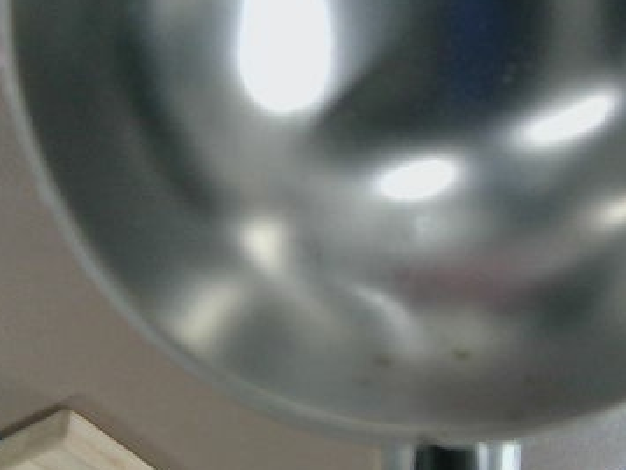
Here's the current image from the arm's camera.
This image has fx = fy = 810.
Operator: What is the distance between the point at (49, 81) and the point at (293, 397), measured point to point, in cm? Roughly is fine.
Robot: About 6 centimeters.
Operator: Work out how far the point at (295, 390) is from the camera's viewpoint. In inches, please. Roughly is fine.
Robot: 4 inches or so.
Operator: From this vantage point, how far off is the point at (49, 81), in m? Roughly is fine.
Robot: It's 0.12 meters away.
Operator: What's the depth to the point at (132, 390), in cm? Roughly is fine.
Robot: Roughly 34 centimeters.
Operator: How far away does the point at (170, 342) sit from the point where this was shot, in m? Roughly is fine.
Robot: Depth: 0.11 meters.
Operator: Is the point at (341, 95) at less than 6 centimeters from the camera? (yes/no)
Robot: No.
